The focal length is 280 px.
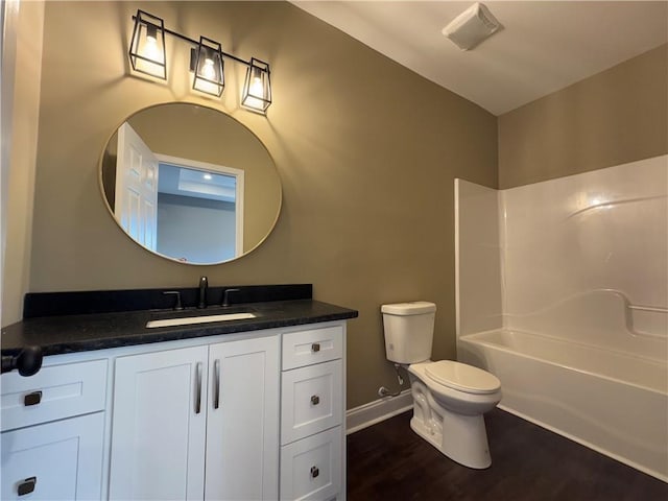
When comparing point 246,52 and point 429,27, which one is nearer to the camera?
point 246,52

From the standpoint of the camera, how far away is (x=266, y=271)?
1607 mm

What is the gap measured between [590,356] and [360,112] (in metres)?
2.58

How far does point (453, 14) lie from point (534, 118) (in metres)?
1.51

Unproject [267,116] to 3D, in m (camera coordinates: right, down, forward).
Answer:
(-0.39, -0.78, 1.64)

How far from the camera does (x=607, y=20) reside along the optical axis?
182 centimetres

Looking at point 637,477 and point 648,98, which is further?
point 648,98

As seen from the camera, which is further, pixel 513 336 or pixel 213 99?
pixel 513 336

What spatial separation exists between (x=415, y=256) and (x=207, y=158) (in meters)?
1.62

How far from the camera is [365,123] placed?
2049 millimetres

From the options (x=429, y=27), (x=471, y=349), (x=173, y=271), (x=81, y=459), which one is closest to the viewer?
(x=81, y=459)

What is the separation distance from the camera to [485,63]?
7.28 ft

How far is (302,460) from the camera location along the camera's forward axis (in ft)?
3.82

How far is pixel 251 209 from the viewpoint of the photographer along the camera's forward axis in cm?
158

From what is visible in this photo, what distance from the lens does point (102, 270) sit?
123cm

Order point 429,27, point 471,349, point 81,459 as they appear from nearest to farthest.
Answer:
point 81,459 < point 429,27 < point 471,349

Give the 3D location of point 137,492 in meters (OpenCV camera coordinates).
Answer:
(-0.60, 0.74, 0.86)

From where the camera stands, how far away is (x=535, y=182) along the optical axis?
267 cm

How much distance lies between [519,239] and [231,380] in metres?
2.84

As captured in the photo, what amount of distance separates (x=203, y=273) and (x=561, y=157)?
3059 mm

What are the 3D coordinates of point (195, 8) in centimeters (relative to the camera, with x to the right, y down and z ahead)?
(-72, -125, 146)

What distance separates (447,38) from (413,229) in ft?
4.42

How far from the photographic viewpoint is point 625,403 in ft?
5.33
